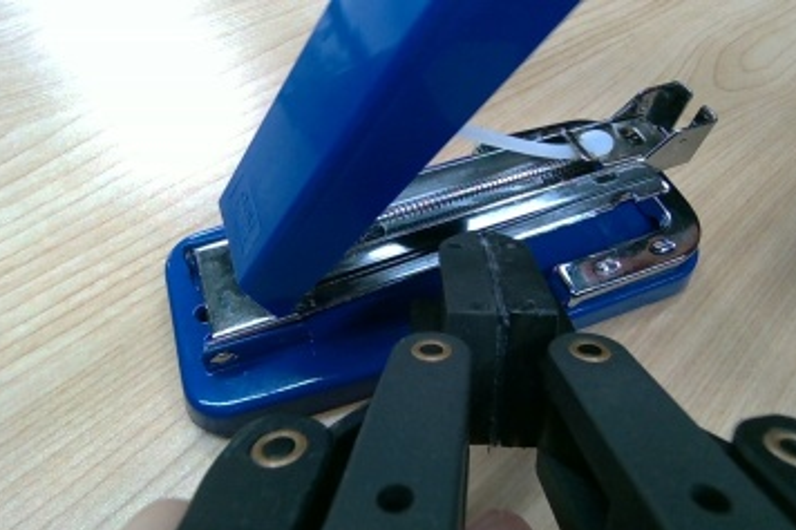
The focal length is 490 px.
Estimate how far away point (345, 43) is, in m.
0.07
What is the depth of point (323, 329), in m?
0.10
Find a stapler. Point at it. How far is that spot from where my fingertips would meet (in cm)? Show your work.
Where the fingertips would meet: at (473, 300), depth ~ 11.4 cm
Stapler: at (298, 282), depth ~ 9.3 cm
Forward = object depth - fingertip depth = 9.3 - 11.4 = -2.1 cm
Right of the fingertips ~ -3.5 cm
Down from the fingertips ~ -0.5 cm
Total distance = sqrt(forward**2 + right**2 + down**2) = sqrt((-2.1)**2 + (-3.5)**2 + (-0.5)**2) = 4.1 cm
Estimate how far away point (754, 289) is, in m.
0.14
